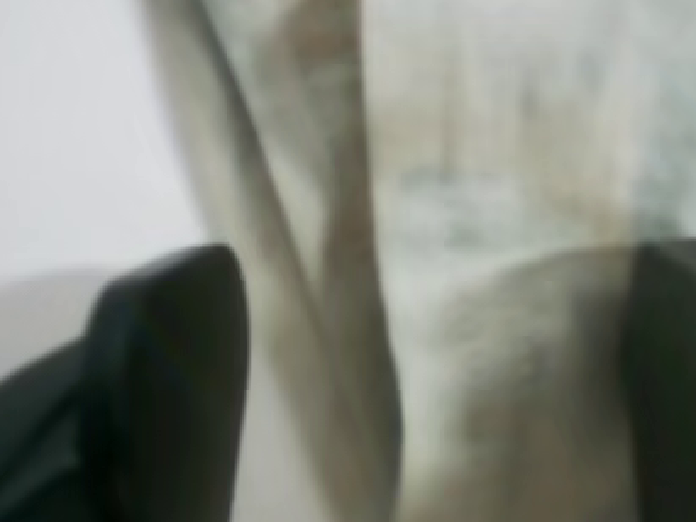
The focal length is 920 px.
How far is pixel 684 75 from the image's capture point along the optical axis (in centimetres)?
10.5

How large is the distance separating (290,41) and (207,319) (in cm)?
4.5

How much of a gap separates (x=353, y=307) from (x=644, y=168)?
0.045m

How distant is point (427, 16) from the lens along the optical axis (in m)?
0.110

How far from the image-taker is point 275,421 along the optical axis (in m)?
0.141

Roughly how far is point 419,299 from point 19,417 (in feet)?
0.148

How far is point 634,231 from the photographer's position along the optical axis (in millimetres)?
107

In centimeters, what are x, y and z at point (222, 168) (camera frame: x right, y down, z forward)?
(-1.8, -1.3, 13.9)

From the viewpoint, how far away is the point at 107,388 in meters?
0.085

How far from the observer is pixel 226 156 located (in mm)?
139

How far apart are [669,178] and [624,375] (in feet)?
0.078

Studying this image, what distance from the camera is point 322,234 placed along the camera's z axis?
13.2cm

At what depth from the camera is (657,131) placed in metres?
0.105

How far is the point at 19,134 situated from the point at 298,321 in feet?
0.174

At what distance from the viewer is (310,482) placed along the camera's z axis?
5.51 inches

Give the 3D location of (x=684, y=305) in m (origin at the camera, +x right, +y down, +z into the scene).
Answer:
(0.034, 0.004, 0.088)

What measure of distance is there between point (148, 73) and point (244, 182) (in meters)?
0.022

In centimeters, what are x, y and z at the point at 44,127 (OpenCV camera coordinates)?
(-4.5, -2.0, 15.0)
